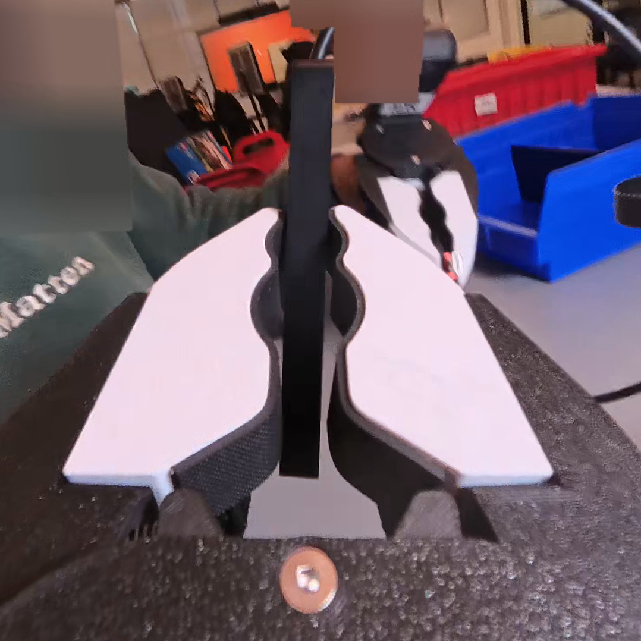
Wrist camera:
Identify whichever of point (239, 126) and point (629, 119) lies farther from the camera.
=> Point (239, 126) is further away.
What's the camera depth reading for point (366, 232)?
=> Approximately 0.112 m.
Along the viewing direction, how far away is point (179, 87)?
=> The camera is 3.906 m from point (179, 87).
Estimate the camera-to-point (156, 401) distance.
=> Point (156, 401) sits about 0.075 m away.
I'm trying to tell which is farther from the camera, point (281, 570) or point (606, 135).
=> Point (606, 135), it's more distant.
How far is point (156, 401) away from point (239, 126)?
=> Somewhere around 4.835 m.
